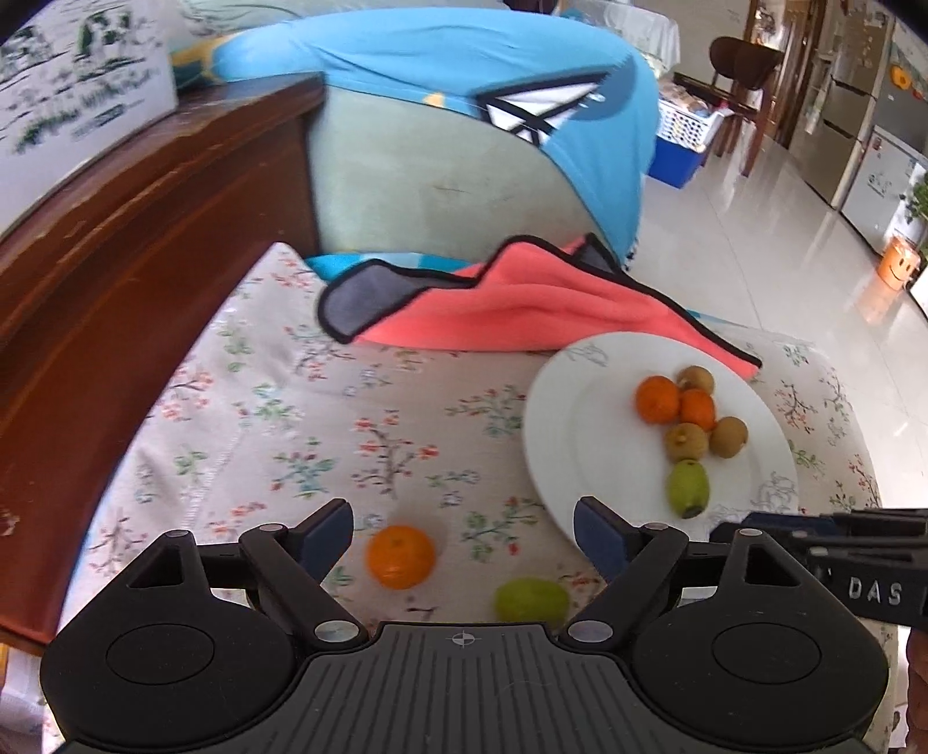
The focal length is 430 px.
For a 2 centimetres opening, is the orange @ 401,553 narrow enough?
nope

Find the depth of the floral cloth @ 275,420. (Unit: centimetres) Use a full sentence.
The z-distance from the camera to the floral cloth @ 275,420 is 27.0 centimetres.

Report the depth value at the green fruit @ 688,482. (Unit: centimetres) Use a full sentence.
The green fruit @ 688,482 has a depth from the camera of 22.3 centimetres.

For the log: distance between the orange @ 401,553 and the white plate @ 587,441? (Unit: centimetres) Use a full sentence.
The actual distance between the orange @ 401,553 and the white plate @ 587,441 is close to 13.6 centimetres.

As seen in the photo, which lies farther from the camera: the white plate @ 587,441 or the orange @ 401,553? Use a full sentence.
Between the white plate @ 587,441 and the orange @ 401,553, the one lying at greater depth is the white plate.

